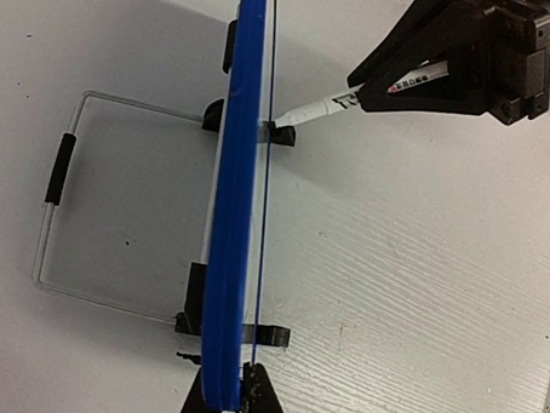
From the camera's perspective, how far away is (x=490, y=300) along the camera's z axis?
33.3 centimetres

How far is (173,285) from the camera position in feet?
0.910

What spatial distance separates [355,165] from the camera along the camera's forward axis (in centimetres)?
34.8

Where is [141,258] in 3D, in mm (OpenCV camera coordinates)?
(-93, 38, 278)

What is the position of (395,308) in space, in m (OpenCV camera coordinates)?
(0.094, 0.080, 0.308)

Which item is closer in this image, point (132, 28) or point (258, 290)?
point (258, 290)

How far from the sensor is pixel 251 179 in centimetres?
6.7

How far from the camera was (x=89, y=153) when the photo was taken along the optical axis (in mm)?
295

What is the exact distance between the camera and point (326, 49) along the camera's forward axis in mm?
394

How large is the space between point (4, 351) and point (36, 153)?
6.07 inches

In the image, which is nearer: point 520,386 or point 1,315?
point 1,315

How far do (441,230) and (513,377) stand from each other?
0.154 metres

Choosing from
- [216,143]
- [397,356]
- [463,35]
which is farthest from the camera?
[216,143]

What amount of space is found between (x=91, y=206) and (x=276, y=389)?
0.608 ft

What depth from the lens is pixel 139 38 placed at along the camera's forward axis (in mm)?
347

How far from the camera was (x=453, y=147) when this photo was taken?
0.389m

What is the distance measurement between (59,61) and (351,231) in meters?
0.294

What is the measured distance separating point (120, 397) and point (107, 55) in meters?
0.285

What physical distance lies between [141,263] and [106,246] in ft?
0.093

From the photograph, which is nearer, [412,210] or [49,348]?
[49,348]

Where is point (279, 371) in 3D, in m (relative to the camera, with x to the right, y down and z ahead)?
(0.004, 0.113, 0.269)

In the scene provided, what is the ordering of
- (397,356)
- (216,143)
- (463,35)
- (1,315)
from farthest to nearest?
1. (216,143)
2. (397,356)
3. (1,315)
4. (463,35)

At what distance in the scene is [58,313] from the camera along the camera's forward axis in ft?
0.812
